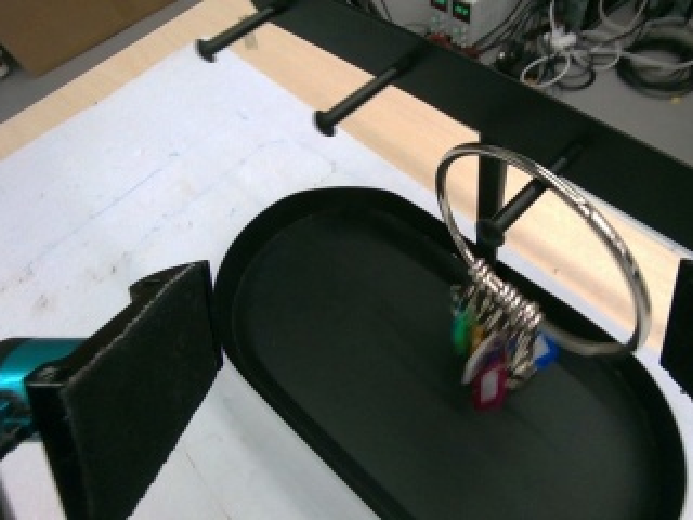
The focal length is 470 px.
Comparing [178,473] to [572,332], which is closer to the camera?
[572,332]

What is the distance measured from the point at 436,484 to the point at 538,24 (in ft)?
4.688

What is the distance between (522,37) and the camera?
1.310 meters

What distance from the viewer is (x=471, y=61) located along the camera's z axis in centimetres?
14.1

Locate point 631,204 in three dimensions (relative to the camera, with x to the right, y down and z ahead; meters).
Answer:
(0.081, -0.016, 0.127)

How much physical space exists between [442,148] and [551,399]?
0.722 feet

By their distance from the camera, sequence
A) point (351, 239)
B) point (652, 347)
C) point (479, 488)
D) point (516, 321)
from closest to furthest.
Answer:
1. point (516, 321)
2. point (479, 488)
3. point (652, 347)
4. point (351, 239)

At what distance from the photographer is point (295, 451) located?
0.282m

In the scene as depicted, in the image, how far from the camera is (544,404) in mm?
264

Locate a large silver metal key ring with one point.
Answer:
(544,252)

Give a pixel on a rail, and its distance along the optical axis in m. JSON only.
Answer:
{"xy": [581, 120], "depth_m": 0.123}

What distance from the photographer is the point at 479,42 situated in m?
1.341

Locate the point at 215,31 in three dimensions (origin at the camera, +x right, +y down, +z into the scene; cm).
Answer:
(-14.7, -25.9, 54.6)

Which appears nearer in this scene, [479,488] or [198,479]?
[479,488]

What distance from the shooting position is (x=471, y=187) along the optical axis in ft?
1.198

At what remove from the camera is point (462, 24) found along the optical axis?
4.270ft

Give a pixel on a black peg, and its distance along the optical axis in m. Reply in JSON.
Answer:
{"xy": [529, 196], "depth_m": 0.127}

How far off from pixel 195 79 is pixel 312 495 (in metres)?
0.395

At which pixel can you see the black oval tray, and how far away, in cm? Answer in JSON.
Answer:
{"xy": [364, 326], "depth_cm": 31.1}

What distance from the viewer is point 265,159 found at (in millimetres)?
403

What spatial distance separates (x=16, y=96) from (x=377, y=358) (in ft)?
5.736
